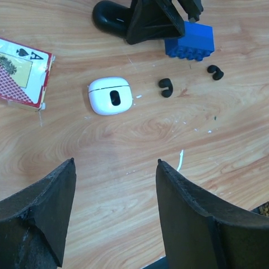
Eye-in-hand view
Work out how far the gripper fingertips are from the small closed white case @ (110,96).
around 15.3cm
